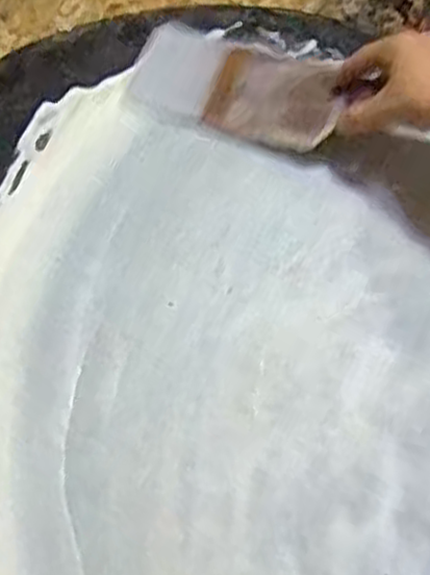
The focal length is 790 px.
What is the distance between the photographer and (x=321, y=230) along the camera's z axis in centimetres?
61.0

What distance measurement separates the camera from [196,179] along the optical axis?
2.103ft

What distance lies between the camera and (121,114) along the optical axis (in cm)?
67.2

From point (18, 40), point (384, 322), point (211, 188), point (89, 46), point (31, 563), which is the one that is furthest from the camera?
point (18, 40)

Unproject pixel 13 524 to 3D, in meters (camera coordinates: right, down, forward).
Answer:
(-0.133, 0.156, 0.525)

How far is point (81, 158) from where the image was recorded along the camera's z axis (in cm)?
65.5

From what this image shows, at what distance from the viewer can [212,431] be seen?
549mm

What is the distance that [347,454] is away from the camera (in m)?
0.538

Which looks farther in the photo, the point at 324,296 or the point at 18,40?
the point at 18,40

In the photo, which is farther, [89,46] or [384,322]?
[89,46]

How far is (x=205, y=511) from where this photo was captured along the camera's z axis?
1.710 ft

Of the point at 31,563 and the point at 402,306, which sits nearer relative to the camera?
the point at 31,563

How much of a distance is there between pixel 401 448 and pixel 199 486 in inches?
5.49

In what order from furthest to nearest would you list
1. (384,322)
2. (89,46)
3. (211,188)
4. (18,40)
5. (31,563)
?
(18,40) → (89,46) → (211,188) → (384,322) → (31,563)

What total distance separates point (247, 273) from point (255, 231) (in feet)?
0.121

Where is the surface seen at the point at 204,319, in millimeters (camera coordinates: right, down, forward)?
(-8, 24, 588)

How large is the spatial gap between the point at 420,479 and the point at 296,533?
9.1 cm

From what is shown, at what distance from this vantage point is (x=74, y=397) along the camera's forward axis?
0.560 m

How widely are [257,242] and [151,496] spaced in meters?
0.207

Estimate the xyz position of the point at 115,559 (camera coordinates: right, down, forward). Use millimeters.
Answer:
(-64, 175, 510)

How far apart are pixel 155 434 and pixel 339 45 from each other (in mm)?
405

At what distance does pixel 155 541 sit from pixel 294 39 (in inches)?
18.06

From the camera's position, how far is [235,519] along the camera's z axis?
1.701 feet
